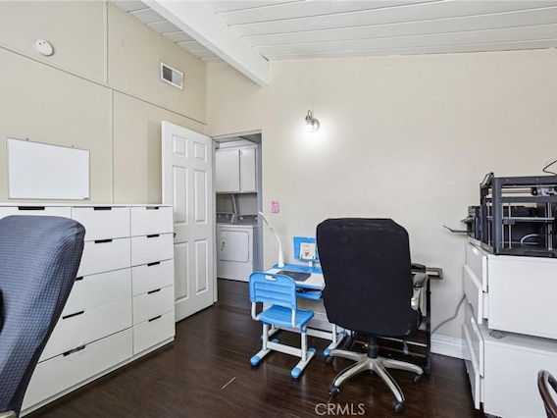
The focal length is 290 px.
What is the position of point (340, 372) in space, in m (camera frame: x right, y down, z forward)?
(0.45, 1.17, 2.04)

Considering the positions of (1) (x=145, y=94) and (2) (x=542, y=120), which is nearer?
(2) (x=542, y=120)

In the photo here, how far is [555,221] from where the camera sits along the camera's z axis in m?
1.41

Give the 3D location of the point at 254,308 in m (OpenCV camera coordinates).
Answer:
(-0.19, 0.81, 2.33)

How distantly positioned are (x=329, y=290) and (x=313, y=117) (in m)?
1.76

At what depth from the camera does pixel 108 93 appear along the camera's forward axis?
2.54 meters

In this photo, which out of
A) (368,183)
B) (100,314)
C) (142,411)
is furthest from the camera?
(368,183)

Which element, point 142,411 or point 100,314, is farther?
point 100,314

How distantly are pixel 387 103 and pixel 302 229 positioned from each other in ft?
4.66

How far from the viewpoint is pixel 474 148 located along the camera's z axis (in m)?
2.27

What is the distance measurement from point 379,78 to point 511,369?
230 centimetres

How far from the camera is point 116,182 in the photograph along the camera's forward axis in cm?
262

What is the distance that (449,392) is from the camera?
1.89 meters

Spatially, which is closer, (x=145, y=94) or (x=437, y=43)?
(x=437, y=43)

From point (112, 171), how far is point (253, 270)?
2666 mm

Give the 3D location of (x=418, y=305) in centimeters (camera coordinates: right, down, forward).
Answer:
(91, 63, 184)

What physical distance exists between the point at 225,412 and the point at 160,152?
2.46m

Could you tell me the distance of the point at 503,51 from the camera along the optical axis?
2.20 m

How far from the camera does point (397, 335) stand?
1.72 m

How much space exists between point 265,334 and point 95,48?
2772mm

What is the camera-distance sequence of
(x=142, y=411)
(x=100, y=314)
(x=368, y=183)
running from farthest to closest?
(x=368, y=183) → (x=100, y=314) → (x=142, y=411)

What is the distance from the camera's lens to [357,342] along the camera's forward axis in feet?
8.54

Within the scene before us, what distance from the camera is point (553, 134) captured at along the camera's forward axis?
2075mm
